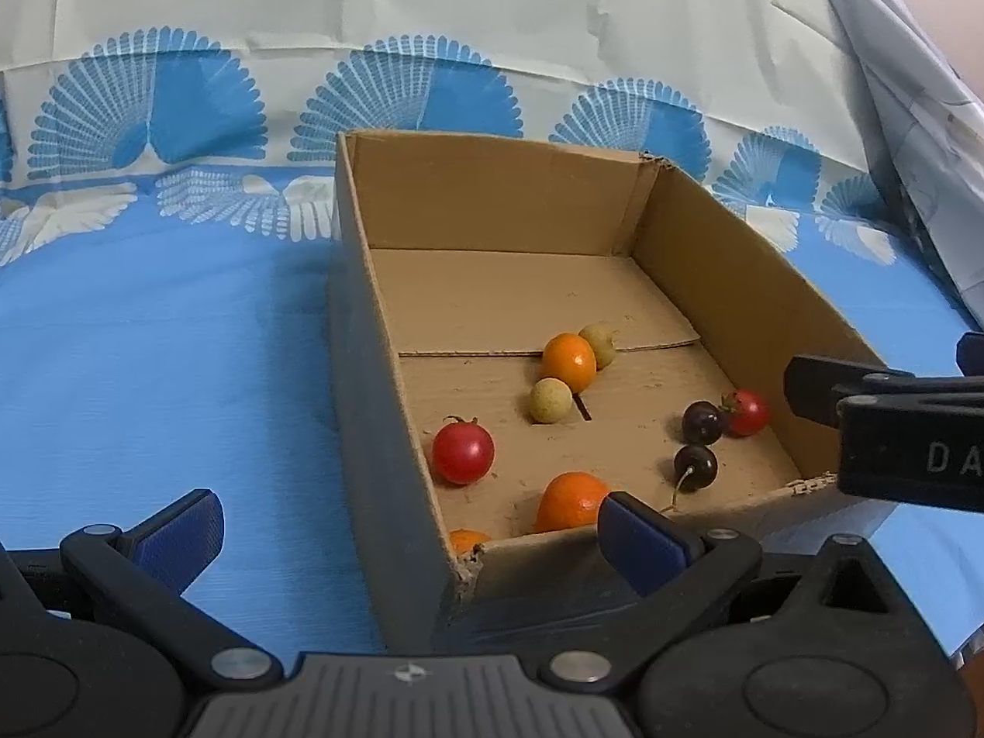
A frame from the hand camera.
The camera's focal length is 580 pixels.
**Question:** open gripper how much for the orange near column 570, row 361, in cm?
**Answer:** ~3.8cm

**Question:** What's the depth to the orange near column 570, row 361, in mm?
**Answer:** ~356mm

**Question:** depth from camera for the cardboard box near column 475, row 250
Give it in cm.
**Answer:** ~48.7cm

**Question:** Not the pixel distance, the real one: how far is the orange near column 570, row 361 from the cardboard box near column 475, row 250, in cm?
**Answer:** ~16.8cm

